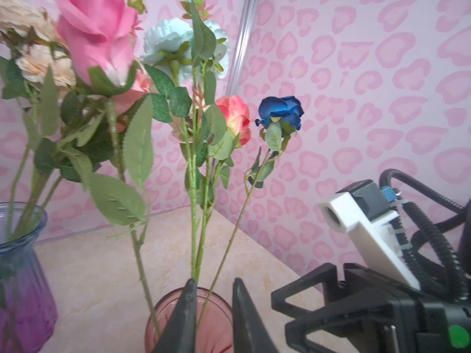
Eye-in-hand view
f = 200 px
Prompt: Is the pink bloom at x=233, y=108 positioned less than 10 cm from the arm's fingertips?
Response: nope

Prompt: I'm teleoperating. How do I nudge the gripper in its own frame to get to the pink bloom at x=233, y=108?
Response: right 3.4 cm; up 4.0 cm; forward 24.4 cm

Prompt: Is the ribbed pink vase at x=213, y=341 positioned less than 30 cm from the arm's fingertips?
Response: yep

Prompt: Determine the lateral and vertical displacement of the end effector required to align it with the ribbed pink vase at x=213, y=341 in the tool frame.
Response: right 0.2 cm; down 16.6 cm

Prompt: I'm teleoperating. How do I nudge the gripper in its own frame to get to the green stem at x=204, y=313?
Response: left 0.9 cm; down 15.5 cm; forward 8.1 cm

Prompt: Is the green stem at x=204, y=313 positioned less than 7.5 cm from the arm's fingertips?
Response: nope

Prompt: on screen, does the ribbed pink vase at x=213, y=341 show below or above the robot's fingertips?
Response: below

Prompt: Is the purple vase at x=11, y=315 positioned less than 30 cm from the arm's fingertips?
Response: nope

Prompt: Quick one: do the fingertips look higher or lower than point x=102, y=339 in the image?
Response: higher

